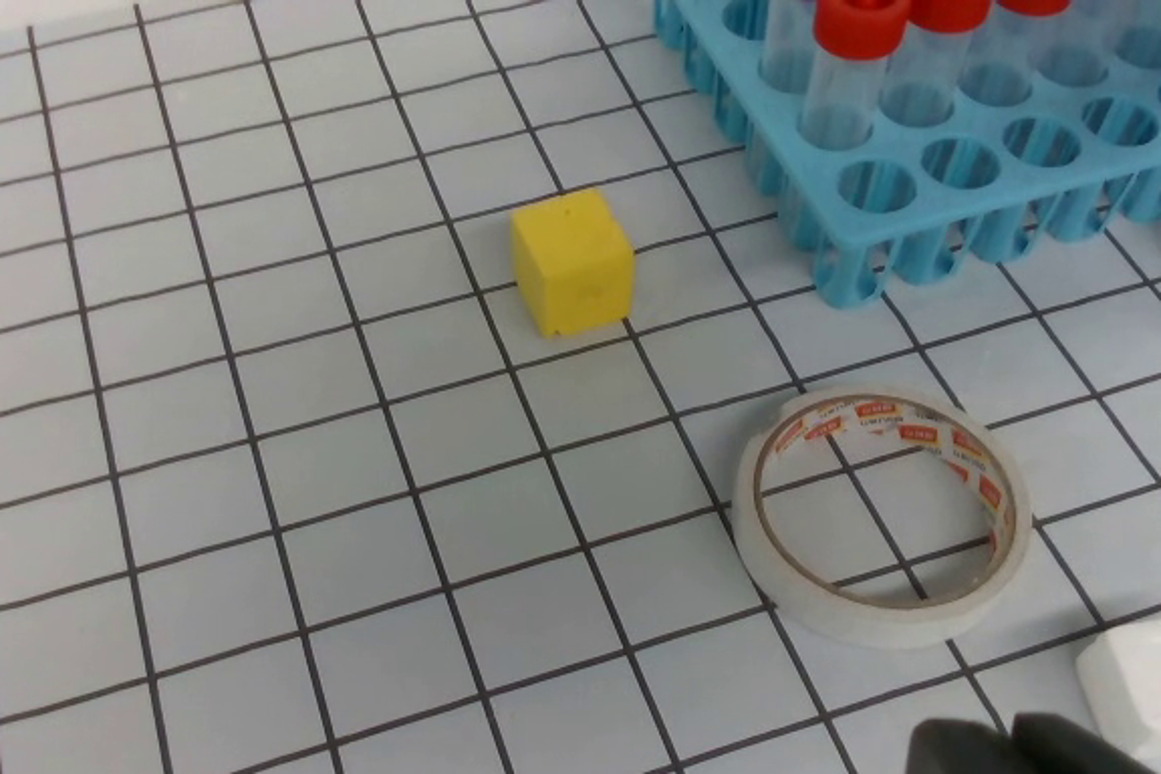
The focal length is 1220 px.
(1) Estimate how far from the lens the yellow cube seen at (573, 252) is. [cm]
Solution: 44.6 cm.
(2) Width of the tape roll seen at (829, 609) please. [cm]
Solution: 9.2 cm.
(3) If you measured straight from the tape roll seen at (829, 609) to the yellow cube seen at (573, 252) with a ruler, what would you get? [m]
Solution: 0.159 m.
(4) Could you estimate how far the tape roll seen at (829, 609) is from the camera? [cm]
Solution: 38.3 cm.
